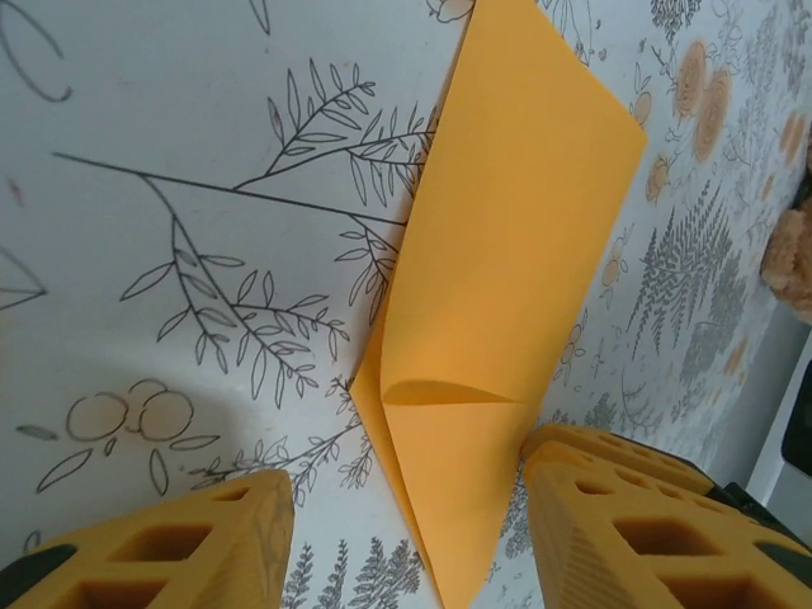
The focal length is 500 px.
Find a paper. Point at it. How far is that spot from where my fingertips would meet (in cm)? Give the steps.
Where the fingertips would meet: at (410, 490), depth ~ 9.3 cm
Paper: at (537, 149), depth ~ 13.4 cm
Ahead = object depth - fingertip depth = 13.4 - 9.3 = 4.1 cm
Right of the fingertips ~ 3.5 cm
Down from the fingertips ~ -7.7 cm
Distance = sqrt(ahead**2 + right**2 + down**2) = sqrt(4.1**2 + 3.5**2 + (-7.7)**2) = 9.4 cm
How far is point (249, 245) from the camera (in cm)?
8.5
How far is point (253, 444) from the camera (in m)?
0.10
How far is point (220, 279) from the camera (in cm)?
8.3
